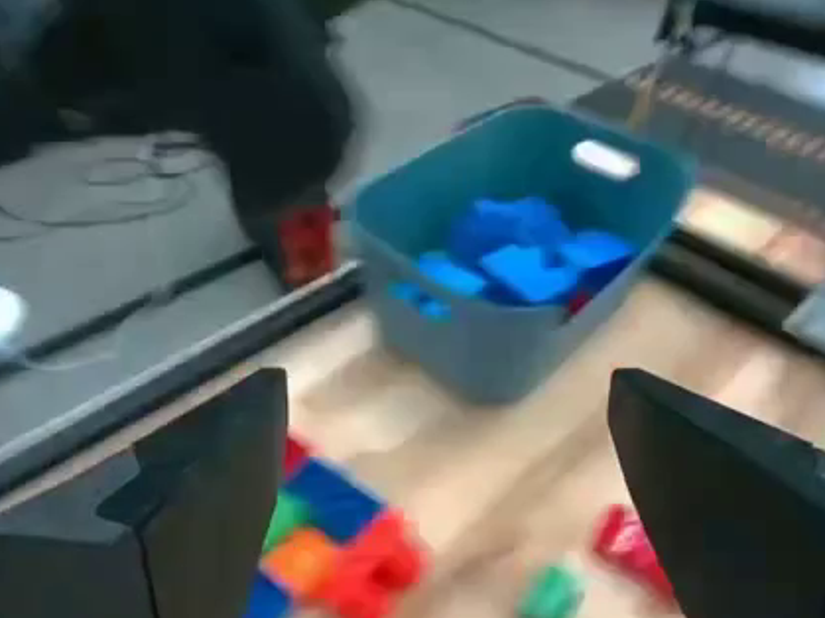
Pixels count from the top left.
Prompt: Counting pixel columns from the left edge, does the sharp green block at column 552, row 601 sit in a higher-numbered column than the small blue block at column 266, row 601?
Response: yes

Prompt: If the orange block at column 298, row 563 rolls and bumps the sharp green block at column 552, row 601, does the sharp green block at column 552, row 601 get pushed left or right as the camera sees it?
Response: right

